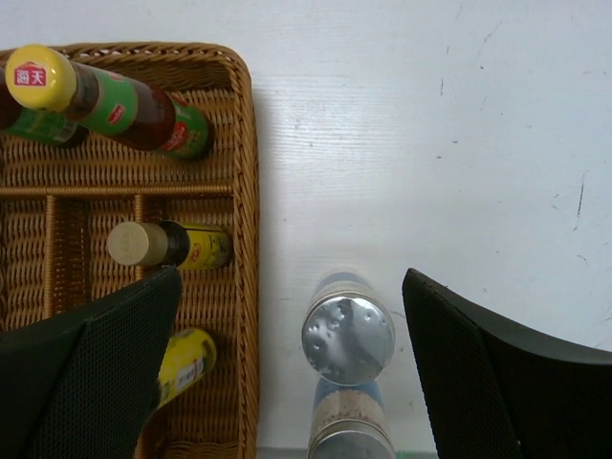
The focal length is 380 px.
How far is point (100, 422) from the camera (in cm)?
9.3
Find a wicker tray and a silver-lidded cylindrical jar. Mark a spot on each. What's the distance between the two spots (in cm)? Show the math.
Wicker tray: at (64, 198), depth ≈ 35.2 cm
Silver-lidded cylindrical jar: at (349, 429), depth ≈ 23.6 cm
Offset across the image ≈ 30.2 cm
Depth offset = 35.2 − 23.6 = 11.6 cm
Distance = √(offset across the image² + depth offset²) = √(30.2² + 11.6²) = 32.4 cm
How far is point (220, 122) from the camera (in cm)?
37.5
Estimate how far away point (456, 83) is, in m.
0.37
